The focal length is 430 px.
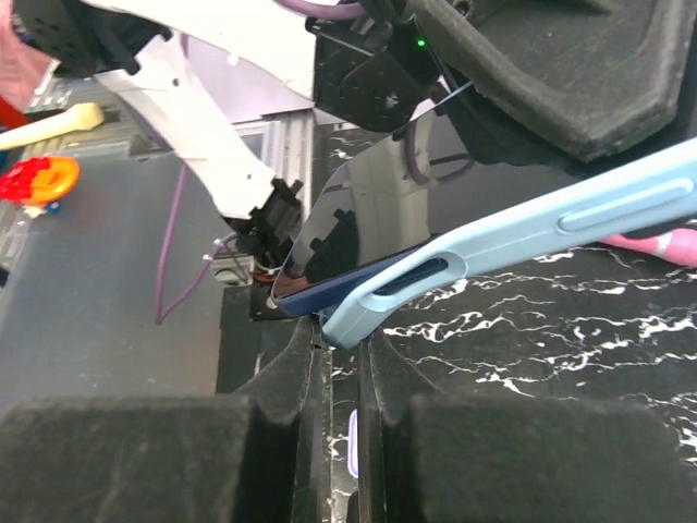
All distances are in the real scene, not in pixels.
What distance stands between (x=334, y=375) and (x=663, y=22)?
50.0cm

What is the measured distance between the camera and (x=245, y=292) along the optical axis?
0.609m

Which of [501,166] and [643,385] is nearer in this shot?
[501,166]

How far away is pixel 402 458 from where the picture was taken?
1.87 inches

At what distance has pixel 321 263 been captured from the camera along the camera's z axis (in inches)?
4.41

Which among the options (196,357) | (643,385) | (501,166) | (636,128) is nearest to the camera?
(636,128)

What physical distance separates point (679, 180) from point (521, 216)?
0.021 metres

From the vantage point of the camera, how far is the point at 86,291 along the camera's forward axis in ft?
2.146

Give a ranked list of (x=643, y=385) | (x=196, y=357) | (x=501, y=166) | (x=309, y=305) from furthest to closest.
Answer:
(x=196, y=357) → (x=643, y=385) → (x=309, y=305) → (x=501, y=166)

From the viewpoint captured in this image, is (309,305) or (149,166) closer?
(309,305)

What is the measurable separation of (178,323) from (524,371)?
0.461 m

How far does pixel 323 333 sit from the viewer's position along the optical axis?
11.2 cm

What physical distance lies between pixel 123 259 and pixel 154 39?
0.417m

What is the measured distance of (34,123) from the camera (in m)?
0.835

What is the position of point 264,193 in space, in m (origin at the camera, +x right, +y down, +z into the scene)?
(-0.097, -0.082, 0.487)

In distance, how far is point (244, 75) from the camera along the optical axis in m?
0.711

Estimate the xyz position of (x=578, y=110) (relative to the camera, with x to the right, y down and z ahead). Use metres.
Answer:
(0.037, -0.025, 0.068)

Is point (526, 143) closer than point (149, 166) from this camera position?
Yes

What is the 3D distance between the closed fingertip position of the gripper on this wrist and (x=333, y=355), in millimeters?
407

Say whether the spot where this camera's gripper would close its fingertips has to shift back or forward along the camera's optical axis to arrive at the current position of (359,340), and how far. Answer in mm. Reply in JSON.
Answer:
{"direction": "back", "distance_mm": 37}

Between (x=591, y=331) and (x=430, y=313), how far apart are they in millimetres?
193

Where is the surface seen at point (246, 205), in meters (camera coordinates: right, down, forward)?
(-0.114, -0.067, 0.477)

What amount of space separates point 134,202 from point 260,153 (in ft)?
0.765

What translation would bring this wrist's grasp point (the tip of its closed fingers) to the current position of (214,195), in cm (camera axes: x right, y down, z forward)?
(-14.9, -9.8, 32.6)

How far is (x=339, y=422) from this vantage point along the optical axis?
0.502 m

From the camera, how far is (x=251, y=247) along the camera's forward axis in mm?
528

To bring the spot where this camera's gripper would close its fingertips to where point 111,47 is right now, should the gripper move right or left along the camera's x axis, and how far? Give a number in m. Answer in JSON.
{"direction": "left", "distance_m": 0.182}
